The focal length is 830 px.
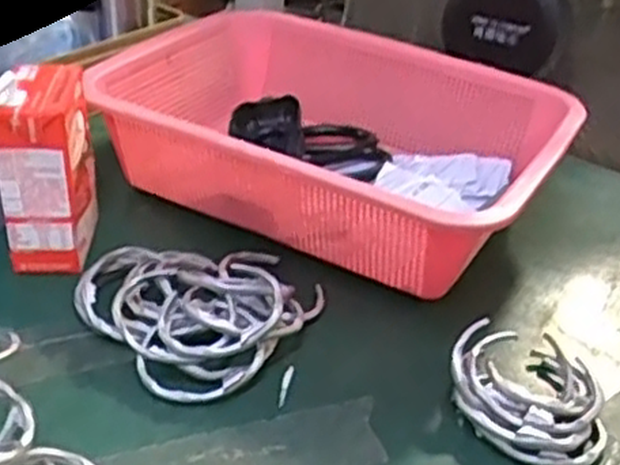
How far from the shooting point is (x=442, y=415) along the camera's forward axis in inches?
16.72

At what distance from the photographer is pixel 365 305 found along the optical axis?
49.4 cm

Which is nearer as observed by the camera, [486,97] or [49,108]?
[49,108]

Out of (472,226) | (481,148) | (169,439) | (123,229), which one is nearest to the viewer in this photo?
(169,439)

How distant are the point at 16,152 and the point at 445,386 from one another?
0.865 ft

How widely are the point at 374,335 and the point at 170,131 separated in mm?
177

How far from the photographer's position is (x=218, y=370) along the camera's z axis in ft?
1.40

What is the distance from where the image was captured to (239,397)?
42.4 cm

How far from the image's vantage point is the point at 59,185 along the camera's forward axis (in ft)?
1.52

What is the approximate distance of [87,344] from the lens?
1.487 ft

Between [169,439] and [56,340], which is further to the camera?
[56,340]

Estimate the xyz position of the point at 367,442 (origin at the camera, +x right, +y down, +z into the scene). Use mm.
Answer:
(28, 103, 405)

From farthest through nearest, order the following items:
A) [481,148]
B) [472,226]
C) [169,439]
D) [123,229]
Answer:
[481,148] → [123,229] → [472,226] → [169,439]

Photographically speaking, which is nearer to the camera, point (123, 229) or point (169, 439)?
point (169, 439)

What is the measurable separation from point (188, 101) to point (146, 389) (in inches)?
11.16

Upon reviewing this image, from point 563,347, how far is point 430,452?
4.74 inches

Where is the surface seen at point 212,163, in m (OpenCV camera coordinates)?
(-0.061, -0.043, 0.517)

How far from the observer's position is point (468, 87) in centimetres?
61.0

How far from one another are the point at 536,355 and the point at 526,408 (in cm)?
6.0

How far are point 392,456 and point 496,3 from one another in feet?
1.36

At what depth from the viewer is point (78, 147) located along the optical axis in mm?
498

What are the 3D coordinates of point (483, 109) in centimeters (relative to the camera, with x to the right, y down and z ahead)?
(12.6, -9.0, 60.8)

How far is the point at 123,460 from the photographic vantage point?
0.39 metres
